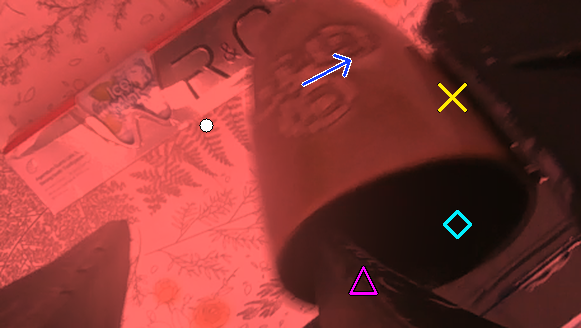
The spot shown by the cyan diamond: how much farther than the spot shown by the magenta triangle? Something like 5.7 cm.
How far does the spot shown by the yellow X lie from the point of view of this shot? 13.4 cm or so.
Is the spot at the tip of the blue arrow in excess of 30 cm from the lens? No
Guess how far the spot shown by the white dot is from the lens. 35.1 cm, roughly.
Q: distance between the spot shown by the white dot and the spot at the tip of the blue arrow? 22.4 cm or so.
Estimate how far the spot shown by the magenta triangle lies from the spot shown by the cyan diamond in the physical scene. roughly 6.6 cm
